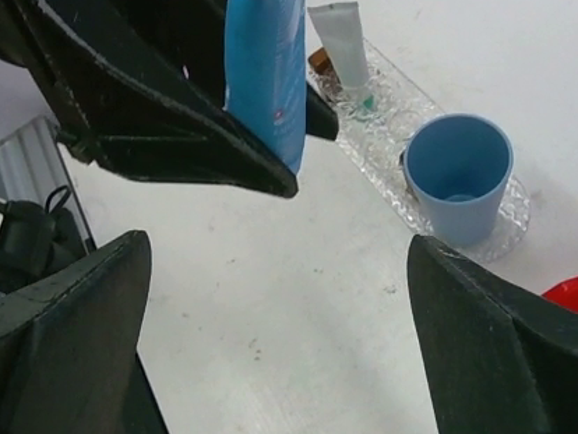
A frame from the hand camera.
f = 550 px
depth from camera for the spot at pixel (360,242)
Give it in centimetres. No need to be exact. approximately 59 centimetres
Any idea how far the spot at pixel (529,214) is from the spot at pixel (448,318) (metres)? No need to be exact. approximately 0.48 metres
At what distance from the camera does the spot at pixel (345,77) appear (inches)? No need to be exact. approximately 23 inches
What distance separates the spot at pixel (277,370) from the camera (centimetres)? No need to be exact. approximately 56 centimetres
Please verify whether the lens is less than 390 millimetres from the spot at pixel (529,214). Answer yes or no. no
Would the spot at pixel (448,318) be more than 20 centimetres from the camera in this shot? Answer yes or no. no
